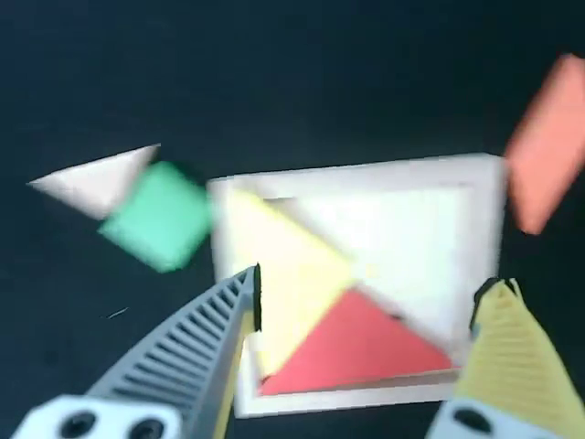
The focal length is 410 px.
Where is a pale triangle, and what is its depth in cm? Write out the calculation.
Pixel: (91, 178)
Endpoints: (93, 161), (108, 215)
Span in pixels = √((108 − 93)² + (215 − 161)²) = 56 px
True span ≈ 2.6 cm
Distance = focal length × true span / span in pixels = 410 × 2.6 / 56 = 19.0 cm
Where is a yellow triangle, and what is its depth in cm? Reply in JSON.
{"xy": [284, 273], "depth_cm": 20.6}
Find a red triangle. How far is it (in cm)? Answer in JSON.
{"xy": [357, 344], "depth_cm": 21.6}
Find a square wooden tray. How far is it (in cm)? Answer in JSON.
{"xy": [366, 169], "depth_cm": 19.4}
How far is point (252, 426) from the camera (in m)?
0.231
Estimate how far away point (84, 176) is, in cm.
19.4
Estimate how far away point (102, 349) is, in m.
0.218
